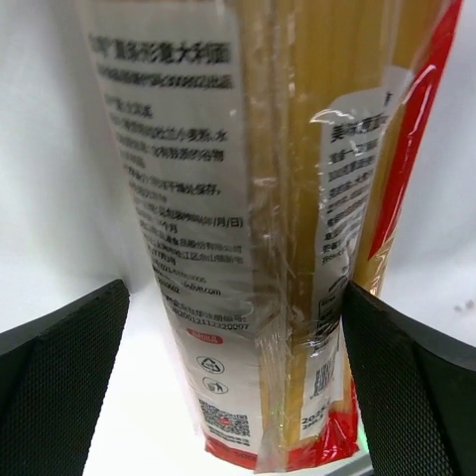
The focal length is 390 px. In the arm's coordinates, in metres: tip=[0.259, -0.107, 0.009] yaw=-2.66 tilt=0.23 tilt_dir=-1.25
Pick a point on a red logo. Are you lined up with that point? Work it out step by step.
Red logo: pixel (208, 337)
Spot straight below the gripper: (231, 285)
Error right in the picture ≈ -0.007 m
Error up in the picture ≈ 0.001 m
Picture right, in the arm's axes = (cos(yaw), sin(yaw)) = (cos(-2.66), sin(-2.66)) = (-0.886, -0.463)
Picture up, in the arm's axes = (-sin(yaw), cos(yaw)) = (0.463, -0.886)
Move = error right × picture right + error up × picture up = -0.007 × (-0.886, -0.463) + 0.001 × (0.463, -0.886) = (0.007, 0.002) m
New position = tip + move = (0.259, -0.107) + (0.007, 0.002) = (0.266, -0.105) m
Length of the move = √(0.007² + 0.002²) = 0.007 m
Lined up (within 0.02 m)? 0.007 < 0.02, so yes
